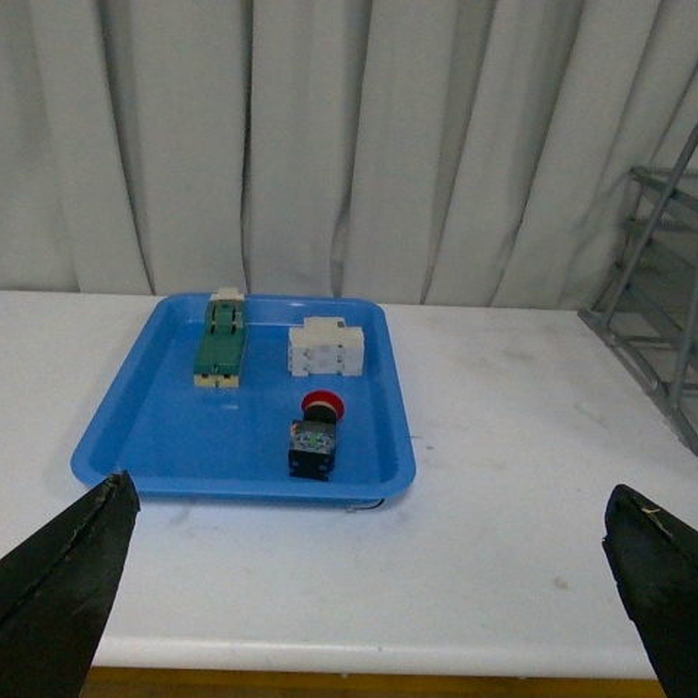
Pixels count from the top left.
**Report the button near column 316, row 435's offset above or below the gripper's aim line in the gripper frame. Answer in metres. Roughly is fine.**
0.22 metres down

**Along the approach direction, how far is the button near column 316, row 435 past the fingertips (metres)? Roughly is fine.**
0.30 metres

